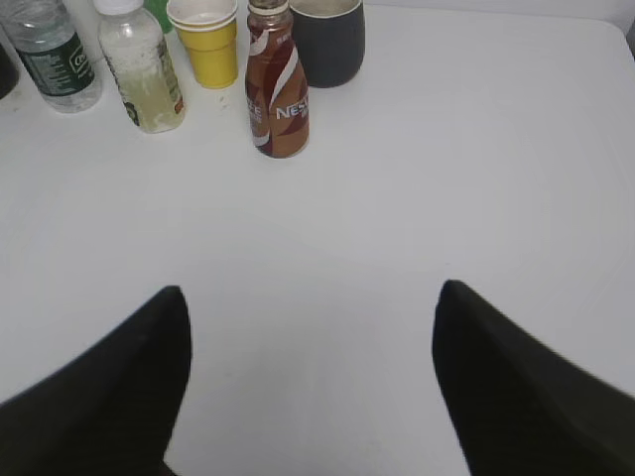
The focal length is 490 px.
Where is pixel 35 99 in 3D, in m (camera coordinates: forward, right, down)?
(0.520, -0.301, -0.127)

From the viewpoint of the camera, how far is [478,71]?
54.4 centimetres

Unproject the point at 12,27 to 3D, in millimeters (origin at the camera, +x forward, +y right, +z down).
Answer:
(433, -272, -170)

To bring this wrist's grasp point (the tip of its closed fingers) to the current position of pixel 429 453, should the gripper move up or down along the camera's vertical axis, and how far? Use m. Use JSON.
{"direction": "down", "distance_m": 0.123}

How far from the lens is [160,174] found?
45.6 cm

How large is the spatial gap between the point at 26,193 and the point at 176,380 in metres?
0.410

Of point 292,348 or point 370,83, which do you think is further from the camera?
point 370,83

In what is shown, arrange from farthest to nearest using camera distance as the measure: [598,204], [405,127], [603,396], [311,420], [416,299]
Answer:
[405,127] → [598,204] → [416,299] → [311,420] → [603,396]

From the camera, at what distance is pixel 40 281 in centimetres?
38.8

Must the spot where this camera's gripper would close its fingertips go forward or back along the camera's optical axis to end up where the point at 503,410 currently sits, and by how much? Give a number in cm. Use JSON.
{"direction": "back", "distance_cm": 3.9}

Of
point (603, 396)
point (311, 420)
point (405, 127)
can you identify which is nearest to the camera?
point (603, 396)

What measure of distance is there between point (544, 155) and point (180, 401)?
1.449ft

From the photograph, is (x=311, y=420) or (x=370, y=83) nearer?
(x=311, y=420)

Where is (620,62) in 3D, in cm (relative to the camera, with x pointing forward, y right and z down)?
(55.1, 33.8, -17.6)

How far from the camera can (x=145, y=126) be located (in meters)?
0.478

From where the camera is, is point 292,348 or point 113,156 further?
point 113,156

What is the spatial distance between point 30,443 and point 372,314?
31.8cm

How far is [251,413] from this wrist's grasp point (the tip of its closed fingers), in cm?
23.5

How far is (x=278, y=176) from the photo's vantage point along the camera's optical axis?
0.453 meters

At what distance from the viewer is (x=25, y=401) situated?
74 millimetres

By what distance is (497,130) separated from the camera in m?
0.486

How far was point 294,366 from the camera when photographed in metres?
0.345

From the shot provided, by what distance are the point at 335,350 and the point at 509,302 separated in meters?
0.138

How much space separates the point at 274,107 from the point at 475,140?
202mm

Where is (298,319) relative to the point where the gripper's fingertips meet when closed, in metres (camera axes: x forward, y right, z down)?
(0.245, -0.015, 0.050)

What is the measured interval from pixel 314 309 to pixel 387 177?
0.492 feet

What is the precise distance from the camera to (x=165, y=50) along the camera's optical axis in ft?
1.451
